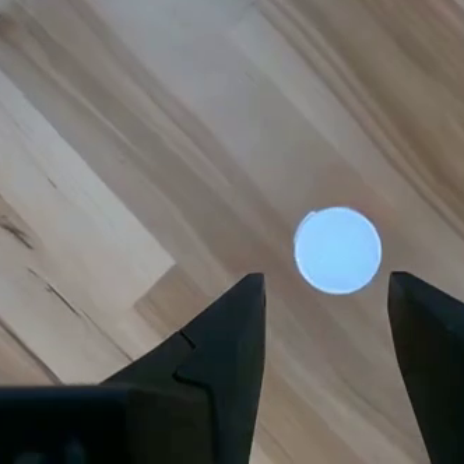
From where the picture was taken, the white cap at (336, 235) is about 14 cm away.
